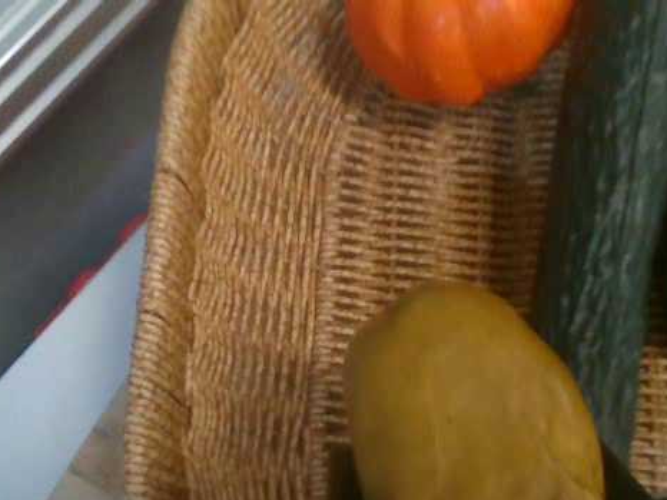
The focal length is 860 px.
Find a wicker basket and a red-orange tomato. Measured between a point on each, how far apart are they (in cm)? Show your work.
Wicker basket: pixel (235, 315), depth ~ 30.2 cm
Red-orange tomato: pixel (460, 43), depth ~ 28.8 cm
Difference in the image plane ~ 11.7 cm
Depth difference = 30.2 - 28.8 = 1.4 cm
Distance = sqrt(difference in the image plane**2 + depth difference**2) = sqrt(11.7**2 + 1.4**2) = 11.8 cm
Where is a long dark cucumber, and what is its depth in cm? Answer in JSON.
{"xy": [614, 217], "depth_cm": 26.0}
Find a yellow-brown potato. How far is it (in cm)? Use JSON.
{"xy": [480, 459], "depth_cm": 15.0}
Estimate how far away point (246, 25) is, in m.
0.330
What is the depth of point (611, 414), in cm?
24.6
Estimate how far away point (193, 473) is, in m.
0.282
